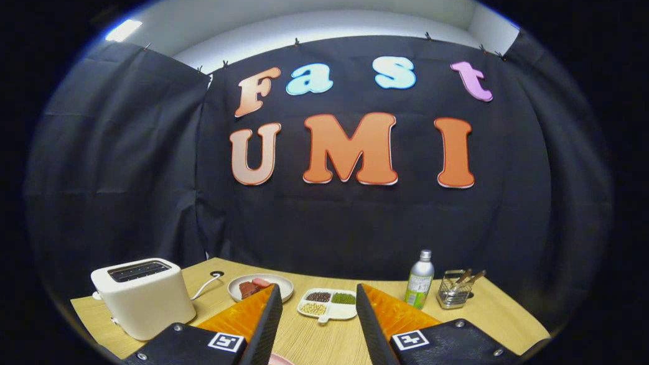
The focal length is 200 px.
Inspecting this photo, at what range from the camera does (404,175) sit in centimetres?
74.6

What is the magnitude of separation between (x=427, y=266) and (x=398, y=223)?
0.345 m

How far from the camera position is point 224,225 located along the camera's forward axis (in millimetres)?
1042

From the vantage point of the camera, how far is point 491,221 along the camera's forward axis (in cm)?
61.3

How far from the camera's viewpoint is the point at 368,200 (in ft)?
2.538

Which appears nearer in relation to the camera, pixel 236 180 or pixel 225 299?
pixel 225 299

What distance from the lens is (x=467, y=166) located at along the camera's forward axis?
2.218ft

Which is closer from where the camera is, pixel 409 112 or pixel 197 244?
pixel 409 112

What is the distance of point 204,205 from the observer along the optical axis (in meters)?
1.065

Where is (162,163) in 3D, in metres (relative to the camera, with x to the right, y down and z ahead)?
(-0.923, -0.157, 0.901)

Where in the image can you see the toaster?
[142, 295]

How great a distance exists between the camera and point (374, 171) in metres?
0.780

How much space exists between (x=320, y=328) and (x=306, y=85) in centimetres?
113.5

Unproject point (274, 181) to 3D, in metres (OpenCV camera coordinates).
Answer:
(-0.232, -0.010, 0.923)

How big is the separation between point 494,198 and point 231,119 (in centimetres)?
142.9

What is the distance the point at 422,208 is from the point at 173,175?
50.84 inches

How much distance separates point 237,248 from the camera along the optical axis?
98.9 cm
